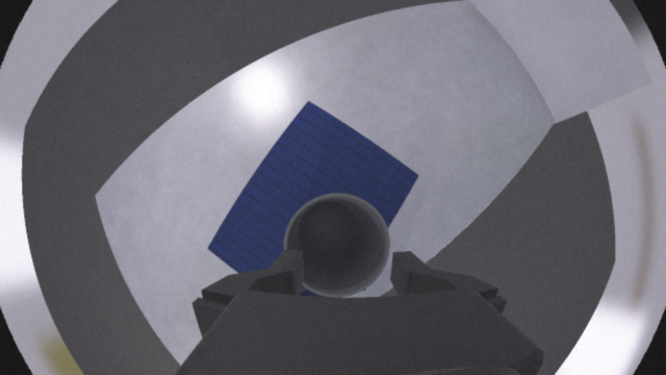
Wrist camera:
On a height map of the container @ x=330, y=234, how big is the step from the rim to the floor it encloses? 19.8 cm.
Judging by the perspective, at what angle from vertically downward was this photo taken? 7°.
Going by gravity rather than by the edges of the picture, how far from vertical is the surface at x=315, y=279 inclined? 0°.
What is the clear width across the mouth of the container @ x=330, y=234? 13.1 cm.
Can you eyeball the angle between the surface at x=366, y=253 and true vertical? 0°.
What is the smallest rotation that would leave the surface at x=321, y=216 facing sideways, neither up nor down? 90°.
